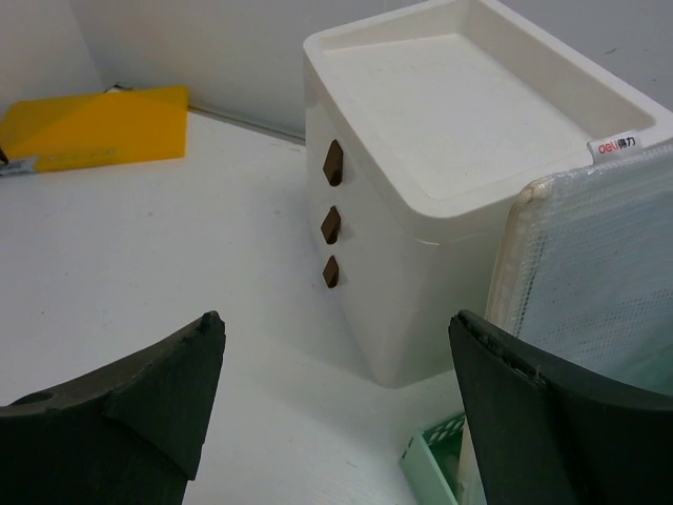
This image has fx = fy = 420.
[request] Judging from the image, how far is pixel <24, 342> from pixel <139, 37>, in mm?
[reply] 607 millimeters
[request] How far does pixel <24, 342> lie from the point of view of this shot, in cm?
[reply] 44.9 centimeters
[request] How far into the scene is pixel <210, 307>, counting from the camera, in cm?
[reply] 48.6 centimeters
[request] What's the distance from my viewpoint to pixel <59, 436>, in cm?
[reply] 6.1 centimeters
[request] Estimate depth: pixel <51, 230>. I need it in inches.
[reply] 21.9 inches
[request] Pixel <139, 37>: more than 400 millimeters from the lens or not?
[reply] yes
